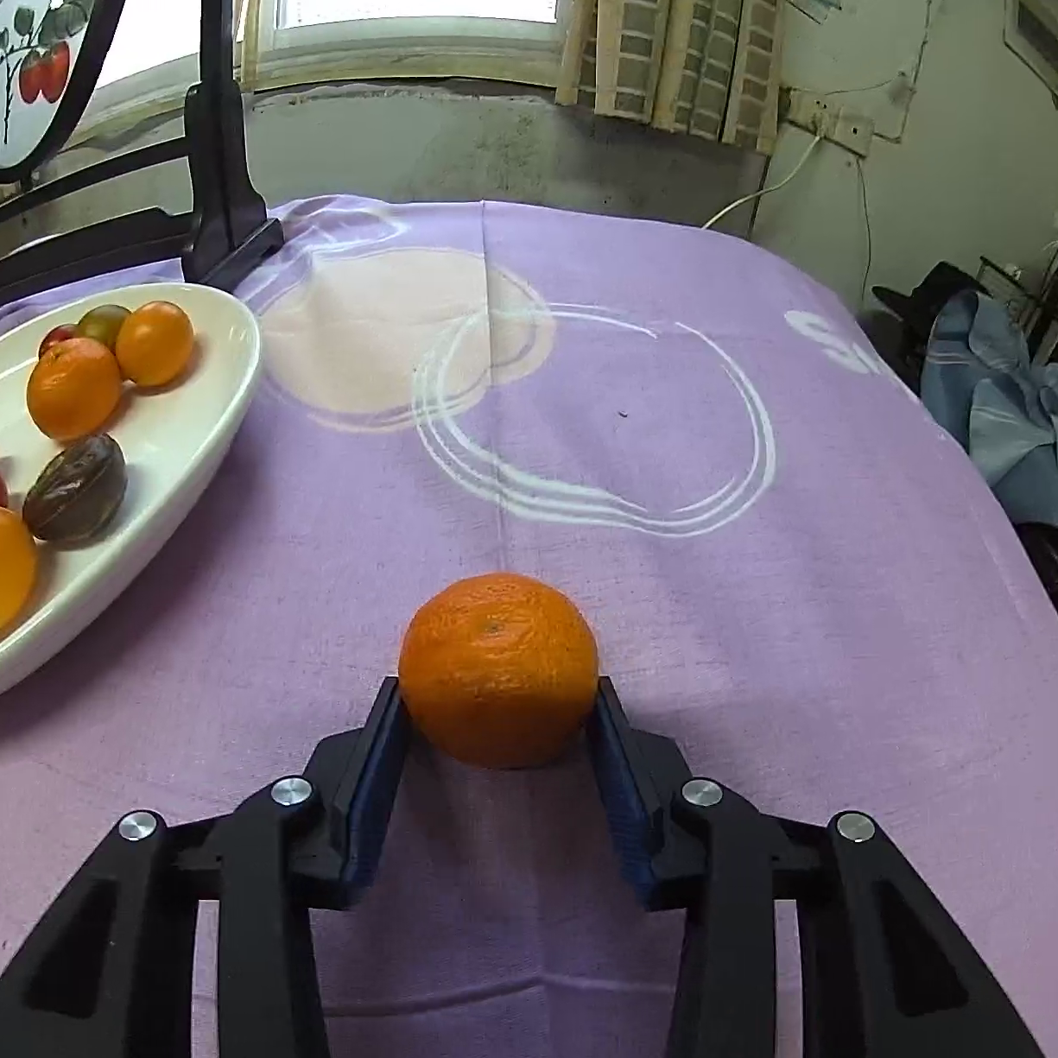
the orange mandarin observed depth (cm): 10.0
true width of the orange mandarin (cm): 4.2
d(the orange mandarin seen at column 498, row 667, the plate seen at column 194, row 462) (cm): 9.7
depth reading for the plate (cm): 12.5
